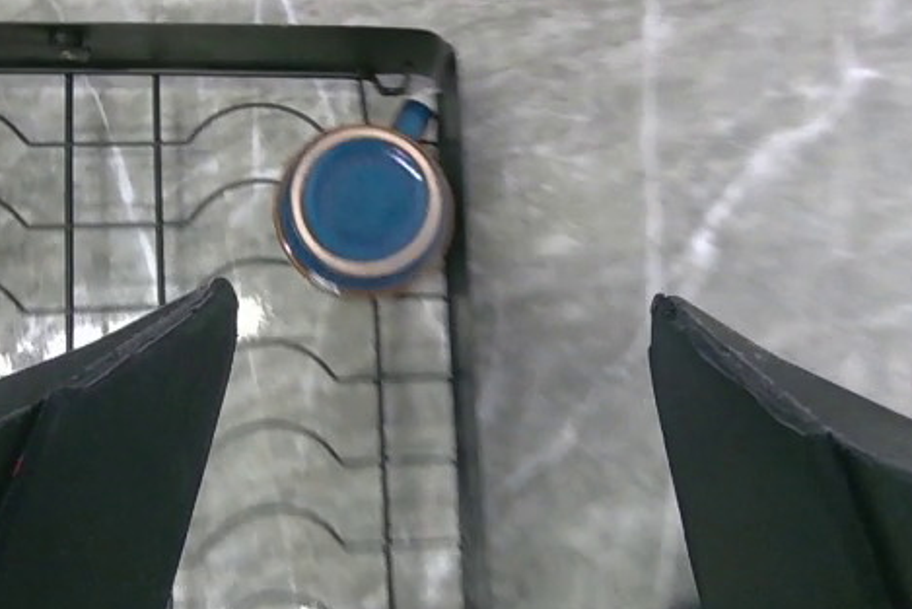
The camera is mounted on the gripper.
**Question:** Along the approach axis only, how far from the fingertips to the small navy mug?
A. 5.7 centimetres
B. 8.9 centimetres
**Answer:** B

**Question:** What left-right shift would put the TCP in line with the dish rack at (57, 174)?
A. right 18.4 centimetres
B. left 18.4 centimetres
**Answer:** B

**Question:** How far left or right of the fingertips is the small navy mug?
A. left 3.2 centimetres
B. right 3.2 centimetres
**Answer:** A

**Question:** After going 30 centimetres forward, am I still short of the dish rack?
A. Yes
B. No
**Answer:** B

